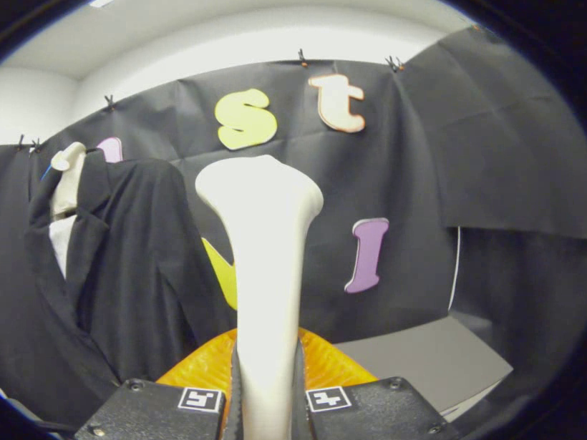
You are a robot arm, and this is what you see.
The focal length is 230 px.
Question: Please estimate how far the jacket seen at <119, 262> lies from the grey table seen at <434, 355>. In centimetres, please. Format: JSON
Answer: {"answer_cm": 58.9}

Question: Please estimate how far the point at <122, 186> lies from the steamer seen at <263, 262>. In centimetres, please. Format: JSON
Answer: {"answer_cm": 26.2}

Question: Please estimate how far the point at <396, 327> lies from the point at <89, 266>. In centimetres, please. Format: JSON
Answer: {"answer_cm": 102.8}

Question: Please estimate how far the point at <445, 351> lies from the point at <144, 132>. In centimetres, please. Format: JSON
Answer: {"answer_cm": 117.3}

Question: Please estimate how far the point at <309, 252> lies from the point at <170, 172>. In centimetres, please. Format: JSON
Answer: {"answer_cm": 53.7}

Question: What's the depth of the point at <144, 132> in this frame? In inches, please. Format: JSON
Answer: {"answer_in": 26.4}

